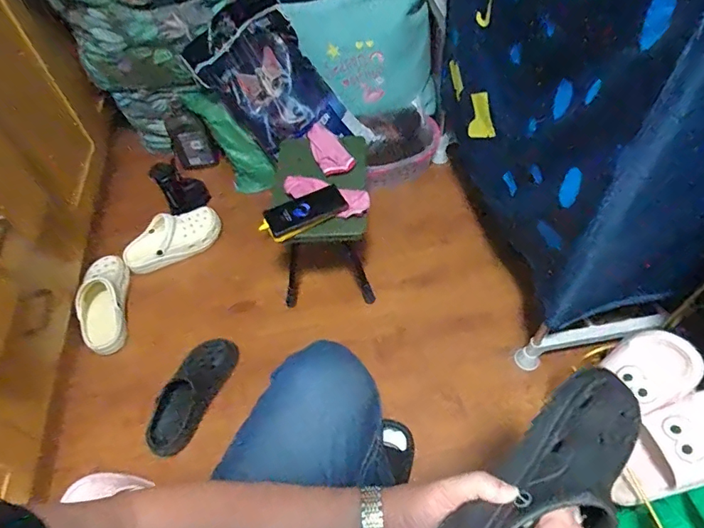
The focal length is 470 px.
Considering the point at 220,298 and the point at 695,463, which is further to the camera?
the point at 220,298

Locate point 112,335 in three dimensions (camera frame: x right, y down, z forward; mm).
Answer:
(-547, 163, 1084)

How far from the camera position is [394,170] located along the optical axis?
1238 mm

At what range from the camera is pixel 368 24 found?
1139 mm

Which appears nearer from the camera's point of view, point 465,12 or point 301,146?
point 465,12

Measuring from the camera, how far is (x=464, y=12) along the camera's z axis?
935 mm

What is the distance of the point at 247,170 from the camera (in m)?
1.33

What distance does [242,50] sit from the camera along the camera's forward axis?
1.03 meters

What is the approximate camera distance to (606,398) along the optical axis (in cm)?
44.4

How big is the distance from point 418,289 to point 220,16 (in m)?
0.74

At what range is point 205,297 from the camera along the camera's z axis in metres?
1.18

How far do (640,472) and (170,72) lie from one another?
122.2 centimetres

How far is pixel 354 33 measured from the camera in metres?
1.13

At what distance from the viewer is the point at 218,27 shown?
1.02 meters

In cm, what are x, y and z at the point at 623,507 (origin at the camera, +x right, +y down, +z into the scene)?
(43.5, 39.0, 75.9)

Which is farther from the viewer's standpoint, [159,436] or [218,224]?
[218,224]

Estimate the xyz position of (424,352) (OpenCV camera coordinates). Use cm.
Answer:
(16.0, 19.6, 105.1)

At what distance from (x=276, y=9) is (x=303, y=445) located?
3.008 ft

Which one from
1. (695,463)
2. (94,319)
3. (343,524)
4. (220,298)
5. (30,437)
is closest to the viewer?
(343,524)

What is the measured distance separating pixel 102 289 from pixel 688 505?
1185 millimetres

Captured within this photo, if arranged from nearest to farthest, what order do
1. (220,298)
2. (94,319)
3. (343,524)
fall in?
(343,524) → (94,319) → (220,298)

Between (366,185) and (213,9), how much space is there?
21.22 inches

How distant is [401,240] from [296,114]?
1.266 ft
